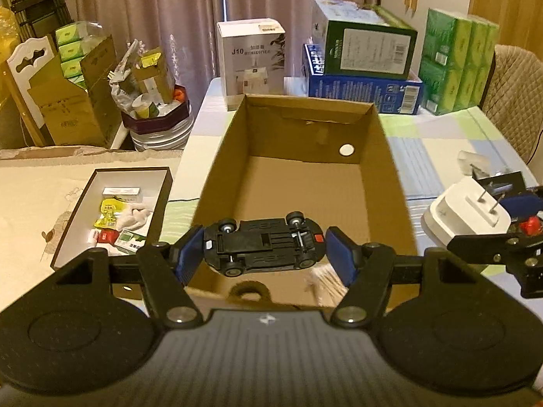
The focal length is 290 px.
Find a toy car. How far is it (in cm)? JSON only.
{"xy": [260, 245], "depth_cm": 13.3}
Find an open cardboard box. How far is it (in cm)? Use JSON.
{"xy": [301, 187], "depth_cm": 47.1}
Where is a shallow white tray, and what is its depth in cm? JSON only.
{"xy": [80, 205], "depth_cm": 65.4}
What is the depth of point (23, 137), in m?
1.079
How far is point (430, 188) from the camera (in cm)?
46.4
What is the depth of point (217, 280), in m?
0.339
